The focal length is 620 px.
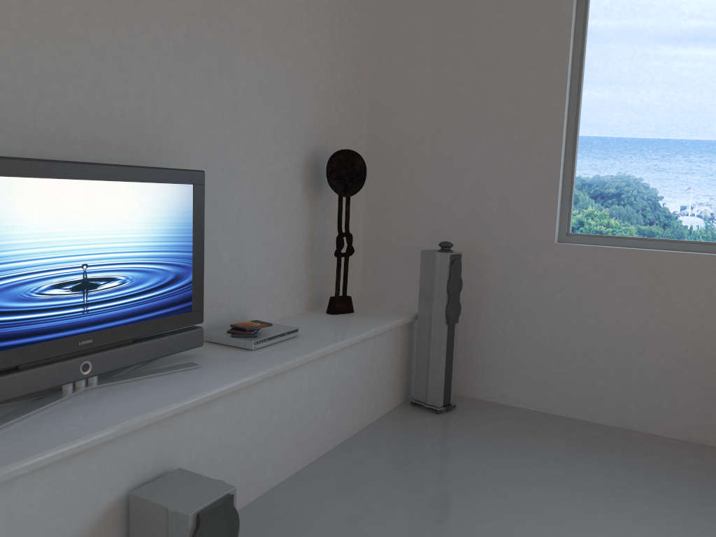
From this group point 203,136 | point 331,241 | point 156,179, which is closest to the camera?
point 156,179

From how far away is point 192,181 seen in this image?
2.93 metres

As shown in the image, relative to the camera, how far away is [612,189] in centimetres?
416

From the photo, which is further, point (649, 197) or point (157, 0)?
point (649, 197)

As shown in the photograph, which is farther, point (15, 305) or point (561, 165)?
point (561, 165)

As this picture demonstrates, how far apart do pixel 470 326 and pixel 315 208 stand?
4.72 ft

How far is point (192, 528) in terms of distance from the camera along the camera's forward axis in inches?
84.4

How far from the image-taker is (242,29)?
3.50 m

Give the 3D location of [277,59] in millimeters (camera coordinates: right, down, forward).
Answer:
(-491, -1285, 3806)

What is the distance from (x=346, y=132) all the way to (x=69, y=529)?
327 cm

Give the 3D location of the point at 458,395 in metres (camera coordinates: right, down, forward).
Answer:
(0.76, 0.96, 4.69)

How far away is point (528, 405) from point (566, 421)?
0.30 metres

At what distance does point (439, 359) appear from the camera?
4242 mm

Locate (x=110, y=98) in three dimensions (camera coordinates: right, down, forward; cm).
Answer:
(-111, -76, 277)

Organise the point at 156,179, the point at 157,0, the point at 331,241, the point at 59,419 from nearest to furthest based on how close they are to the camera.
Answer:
the point at 59,419 < the point at 156,179 < the point at 157,0 < the point at 331,241

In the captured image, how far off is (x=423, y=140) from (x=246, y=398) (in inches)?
101

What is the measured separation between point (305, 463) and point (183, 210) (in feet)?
4.97

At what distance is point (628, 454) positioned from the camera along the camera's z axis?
3719mm

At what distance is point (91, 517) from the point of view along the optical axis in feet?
7.10

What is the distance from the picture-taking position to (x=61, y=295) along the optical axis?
7.81ft

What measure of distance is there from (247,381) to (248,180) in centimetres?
136

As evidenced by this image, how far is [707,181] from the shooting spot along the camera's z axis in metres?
3.89

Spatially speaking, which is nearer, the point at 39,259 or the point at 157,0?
the point at 39,259
